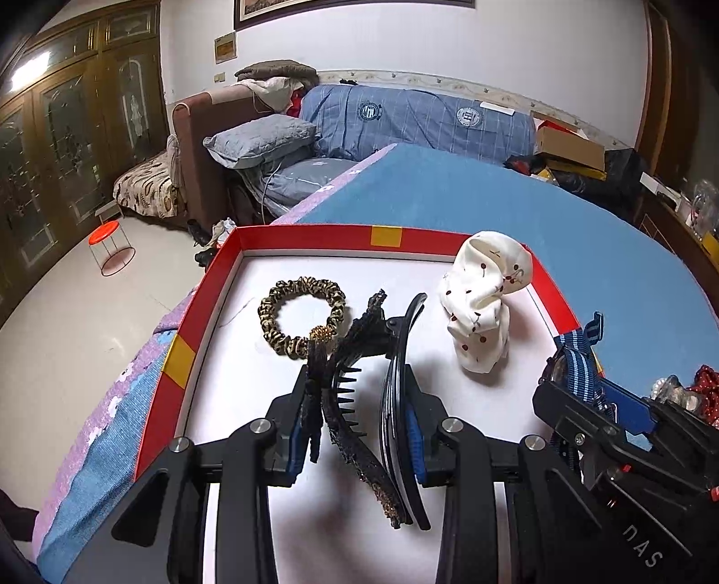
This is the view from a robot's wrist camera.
(1) Identify the one closer to the camera: the surface at column 255, row 135 or the surface at column 272, row 256.
Solution: The surface at column 272, row 256
(2) Ranking the surface at column 394, row 191 and the surface at column 232, row 121 by distance from the camera, which comes out farther?
Solution: The surface at column 232, row 121
(3) How far does the surface at column 232, row 121 sit from the surface at column 263, row 140?
Solution: 0.33 metres
(4) quick q: the surface at column 263, row 140 under 0.7 metres from the cam? (Y/N)
Solution: N
(5) depth check: the surface at column 361, row 157 beyond the surface at column 283, row 366? (Y/N)
Solution: Y
